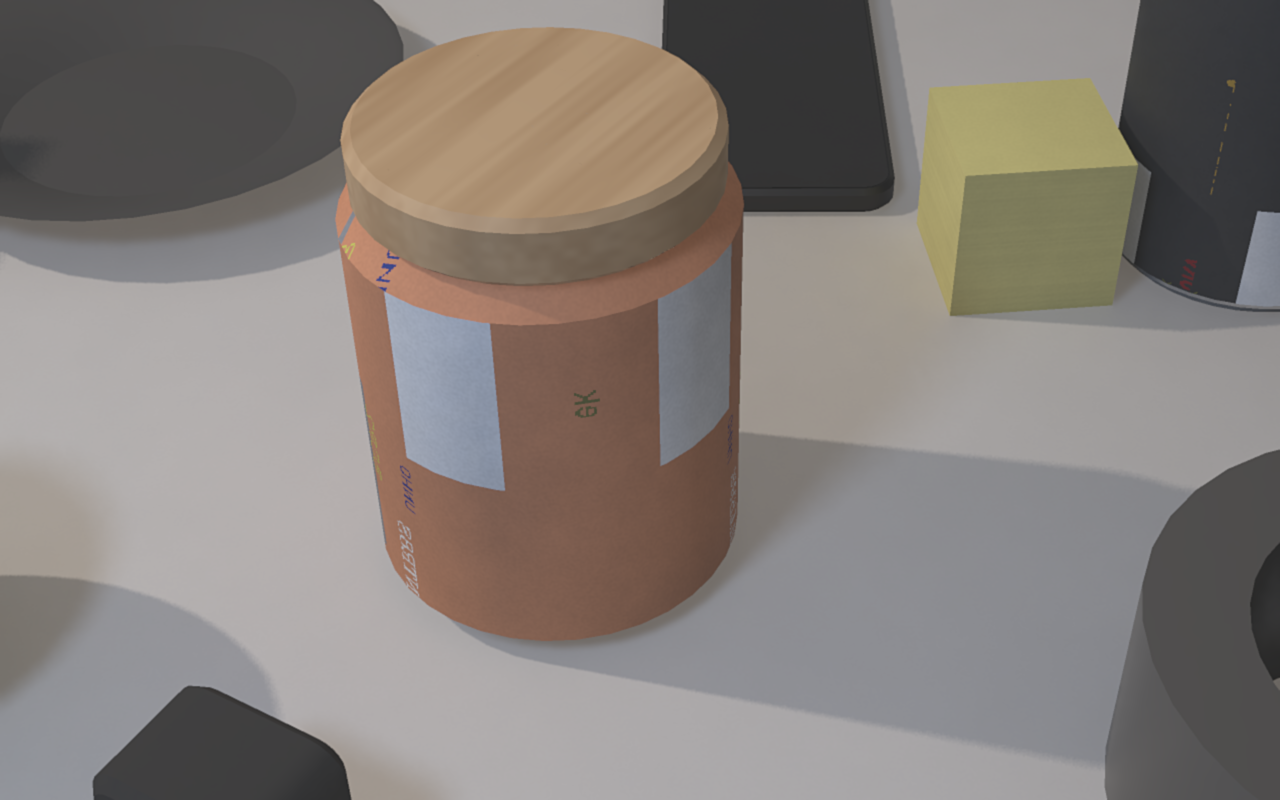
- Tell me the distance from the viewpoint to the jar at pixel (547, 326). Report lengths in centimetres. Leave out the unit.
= 33.2
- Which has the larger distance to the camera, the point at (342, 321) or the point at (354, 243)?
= point at (342, 321)
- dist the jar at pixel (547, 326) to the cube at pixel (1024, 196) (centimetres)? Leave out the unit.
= 17.5
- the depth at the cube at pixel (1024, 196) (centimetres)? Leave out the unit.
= 45.8
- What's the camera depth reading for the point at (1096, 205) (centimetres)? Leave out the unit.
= 46.2
